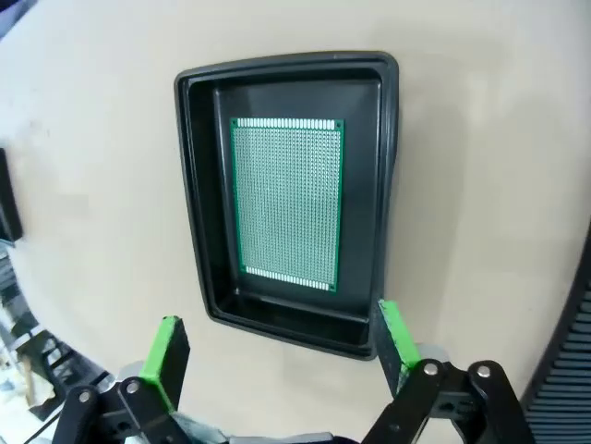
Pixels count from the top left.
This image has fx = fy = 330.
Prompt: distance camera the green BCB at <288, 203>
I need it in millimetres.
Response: The camera is 226 mm from the green BCB at <288, 203>.

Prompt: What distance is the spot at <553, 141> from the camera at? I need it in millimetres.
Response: Looks like 146 mm.

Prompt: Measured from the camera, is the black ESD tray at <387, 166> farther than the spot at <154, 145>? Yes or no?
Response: No

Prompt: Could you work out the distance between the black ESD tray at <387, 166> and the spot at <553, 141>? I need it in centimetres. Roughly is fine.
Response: Best guess: 10 cm.

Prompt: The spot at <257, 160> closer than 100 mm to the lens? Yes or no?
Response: No

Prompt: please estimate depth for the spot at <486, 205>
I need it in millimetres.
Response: Close to 177 mm.

